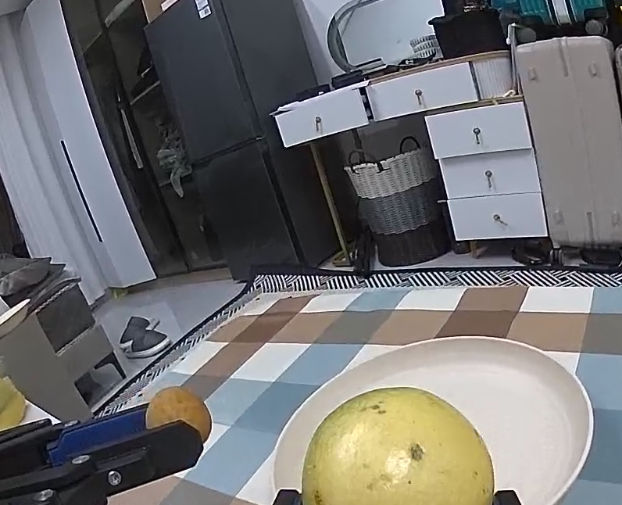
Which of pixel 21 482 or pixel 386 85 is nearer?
pixel 21 482

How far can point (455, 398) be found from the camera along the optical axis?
30.7 cm

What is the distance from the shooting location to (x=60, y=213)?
127.78 inches

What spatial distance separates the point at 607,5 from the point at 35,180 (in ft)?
11.378

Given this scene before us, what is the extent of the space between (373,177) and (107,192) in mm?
1958

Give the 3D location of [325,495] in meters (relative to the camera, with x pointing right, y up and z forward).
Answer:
(0.002, -0.050, 0.090)

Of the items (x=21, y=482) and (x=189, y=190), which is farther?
(x=189, y=190)

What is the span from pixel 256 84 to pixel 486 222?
111.1cm

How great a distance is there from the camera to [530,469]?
8.76 inches

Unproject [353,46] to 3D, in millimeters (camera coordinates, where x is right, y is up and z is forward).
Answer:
(152, 966, 2081)

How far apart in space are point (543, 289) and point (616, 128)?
1.114 metres

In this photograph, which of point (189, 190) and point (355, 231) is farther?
point (189, 190)

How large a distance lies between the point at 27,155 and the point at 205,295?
1.921 metres

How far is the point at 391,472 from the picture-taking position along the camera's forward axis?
86mm

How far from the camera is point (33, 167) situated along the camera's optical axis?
10.181ft

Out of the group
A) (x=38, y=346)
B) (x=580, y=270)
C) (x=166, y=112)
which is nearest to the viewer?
(x=38, y=346)

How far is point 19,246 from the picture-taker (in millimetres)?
3237

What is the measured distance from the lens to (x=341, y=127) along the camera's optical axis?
173.7 cm

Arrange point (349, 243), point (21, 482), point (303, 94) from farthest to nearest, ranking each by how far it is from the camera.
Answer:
point (349, 243) → point (303, 94) → point (21, 482)

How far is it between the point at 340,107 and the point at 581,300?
1451 mm

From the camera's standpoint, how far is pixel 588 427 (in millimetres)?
204

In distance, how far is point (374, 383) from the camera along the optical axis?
34.5cm

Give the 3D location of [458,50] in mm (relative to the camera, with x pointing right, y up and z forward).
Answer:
(449, 710, 1478)
